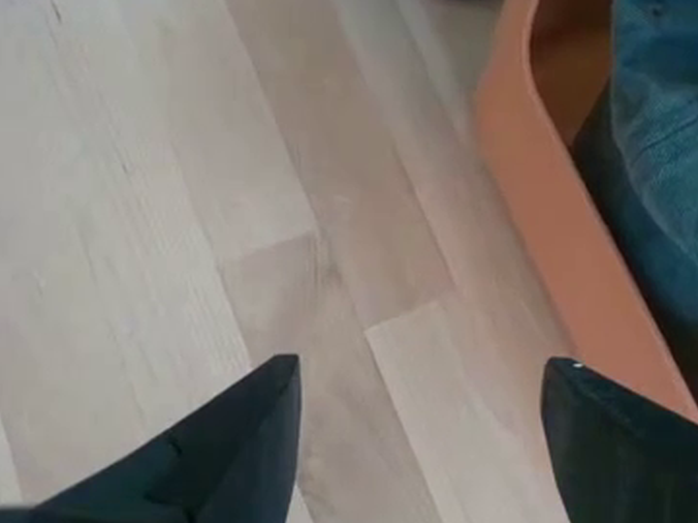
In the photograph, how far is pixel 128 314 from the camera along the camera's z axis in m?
0.250

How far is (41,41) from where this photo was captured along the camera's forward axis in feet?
0.919

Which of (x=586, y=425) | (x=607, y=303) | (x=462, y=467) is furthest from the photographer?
(x=462, y=467)

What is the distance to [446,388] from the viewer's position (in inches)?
10.28

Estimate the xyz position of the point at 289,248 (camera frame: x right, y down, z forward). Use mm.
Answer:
(-25, -5, 269)

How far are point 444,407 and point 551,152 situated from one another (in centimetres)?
11.0

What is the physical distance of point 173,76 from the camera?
0.936 ft

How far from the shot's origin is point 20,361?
0.781ft

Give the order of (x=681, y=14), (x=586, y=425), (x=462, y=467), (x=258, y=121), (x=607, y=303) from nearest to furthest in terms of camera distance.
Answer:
(x=586, y=425)
(x=681, y=14)
(x=607, y=303)
(x=462, y=467)
(x=258, y=121)

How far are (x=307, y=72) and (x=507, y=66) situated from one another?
0.099 metres

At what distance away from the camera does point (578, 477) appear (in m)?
0.089

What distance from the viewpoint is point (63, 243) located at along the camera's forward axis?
0.254 meters

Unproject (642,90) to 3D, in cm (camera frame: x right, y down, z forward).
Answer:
(7.8, -4.5, 16.5)

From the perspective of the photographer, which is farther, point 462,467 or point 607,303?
point 462,467

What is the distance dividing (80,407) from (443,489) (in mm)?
144

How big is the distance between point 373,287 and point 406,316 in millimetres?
19

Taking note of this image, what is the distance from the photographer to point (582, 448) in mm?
87

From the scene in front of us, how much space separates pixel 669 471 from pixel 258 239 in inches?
8.57

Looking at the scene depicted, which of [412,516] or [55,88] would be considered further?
[55,88]

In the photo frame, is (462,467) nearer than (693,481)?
No

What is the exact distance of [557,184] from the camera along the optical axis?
0.747ft

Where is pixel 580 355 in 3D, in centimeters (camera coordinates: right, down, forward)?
(9.6, 3.9, 25.6)

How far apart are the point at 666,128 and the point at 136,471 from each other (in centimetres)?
15.3
